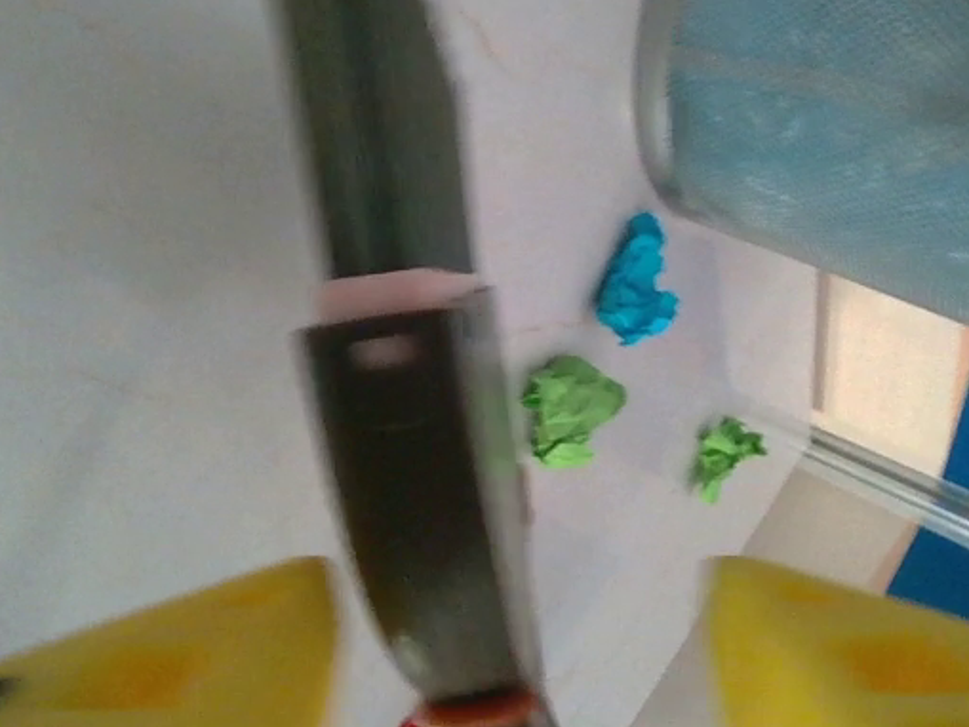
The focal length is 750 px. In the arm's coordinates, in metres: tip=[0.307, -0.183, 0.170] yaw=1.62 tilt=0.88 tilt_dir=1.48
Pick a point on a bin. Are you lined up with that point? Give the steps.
Bin: pixel (889, 69)
Going straight down, the gripper lands at: (30, 254)
Gap right in the image: about 0.241 m
Gap up in the image: about 0.012 m
Image right, in the arm's axes = (cos(yaw), sin(yaw)) = (cos(1.62), sin(1.62)) = (-0.049, 0.999)
Image up, in the arm's axes = (-sin(yaw), cos(yaw)) = (-0.999, -0.049)
Move = gap right * image right + gap up * image up = 0.241 * (-0.049, 0.999) + 0.012 * (-0.999, -0.049) = (-0.024, 0.240) m
Goal = tip + move = (0.307, -0.183) + (-0.024, 0.240) = (0.283, 0.057) m
Distance to move = sqrt((-0.024)^2 + 0.240^2) = 0.241 m
Lined up (within 0.02 m)? 0.241 >= 0.02, so no
